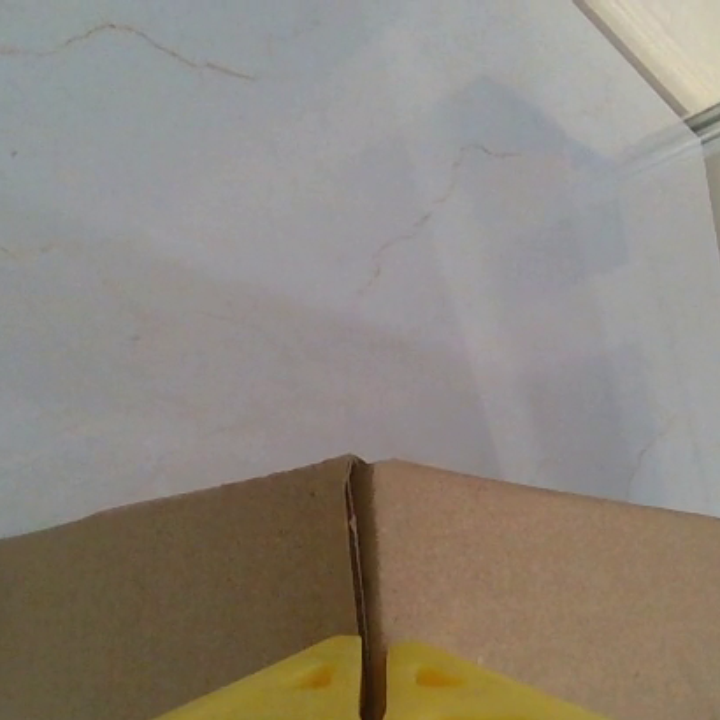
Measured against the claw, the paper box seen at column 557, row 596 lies right.
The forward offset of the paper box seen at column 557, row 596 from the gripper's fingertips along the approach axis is 1.2 inches.
